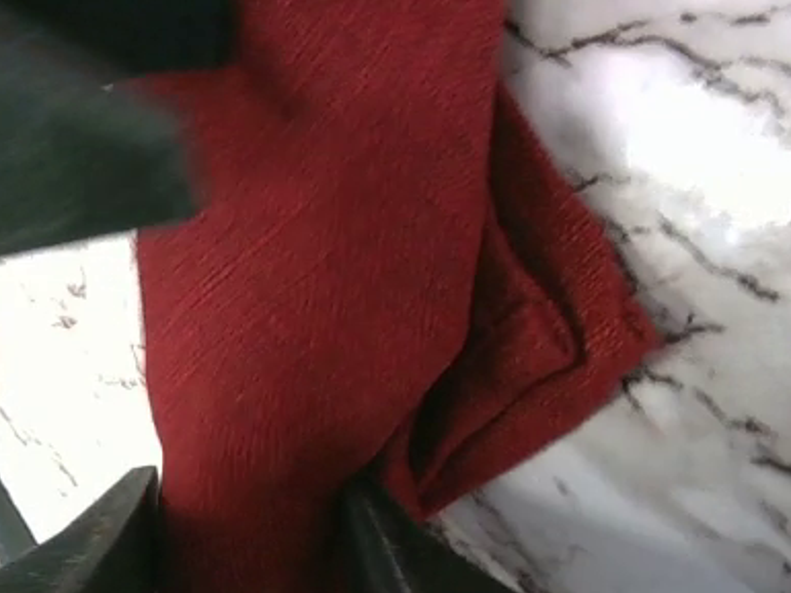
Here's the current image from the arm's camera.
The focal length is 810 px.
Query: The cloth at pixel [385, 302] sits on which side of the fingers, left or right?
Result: right
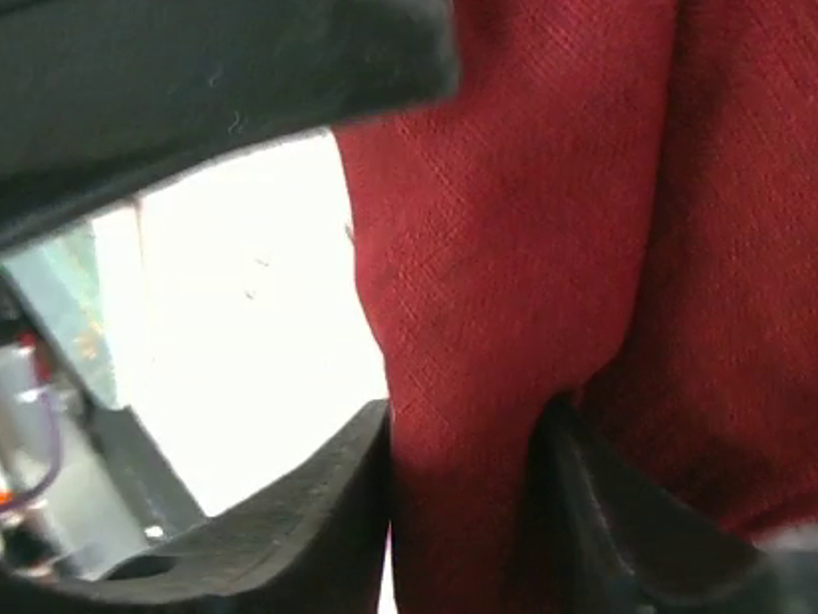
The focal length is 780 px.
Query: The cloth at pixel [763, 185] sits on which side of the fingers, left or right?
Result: right
